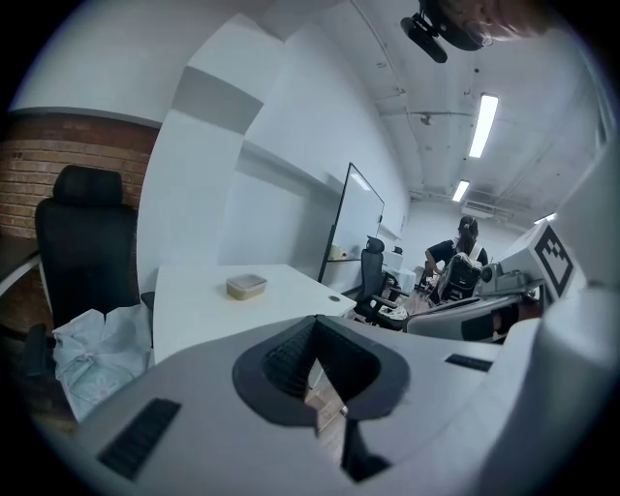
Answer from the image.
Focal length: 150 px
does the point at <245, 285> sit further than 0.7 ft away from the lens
Yes.
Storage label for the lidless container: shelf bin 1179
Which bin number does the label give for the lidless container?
The label gives bin number 1179.
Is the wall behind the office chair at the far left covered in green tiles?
No, it's brick
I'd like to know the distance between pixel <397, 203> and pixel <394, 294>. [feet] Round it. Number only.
8
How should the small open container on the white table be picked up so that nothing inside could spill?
Keep it level and grip gently
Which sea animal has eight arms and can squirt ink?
An octopus
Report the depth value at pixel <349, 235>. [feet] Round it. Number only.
5
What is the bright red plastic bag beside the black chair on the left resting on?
The bag is whitish, not red; it's on the chair's seat
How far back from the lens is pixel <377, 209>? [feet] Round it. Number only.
6
